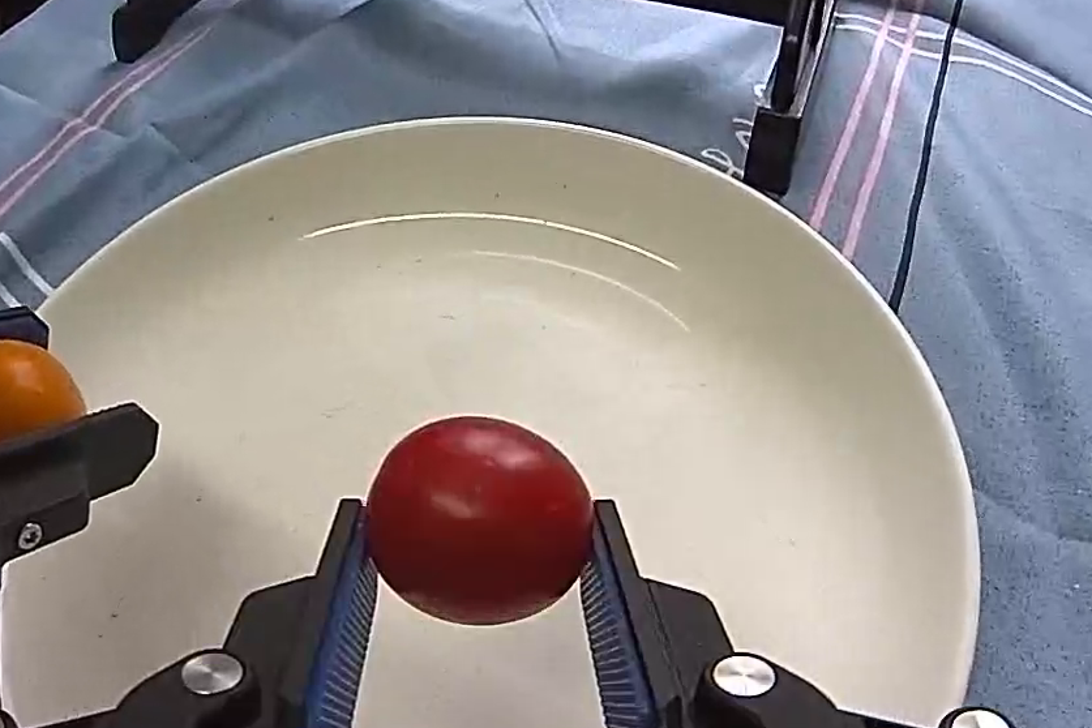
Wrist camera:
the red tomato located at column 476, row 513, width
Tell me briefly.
Probably around 1.2 in.

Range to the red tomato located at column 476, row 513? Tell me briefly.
Looks like 4.1 in.

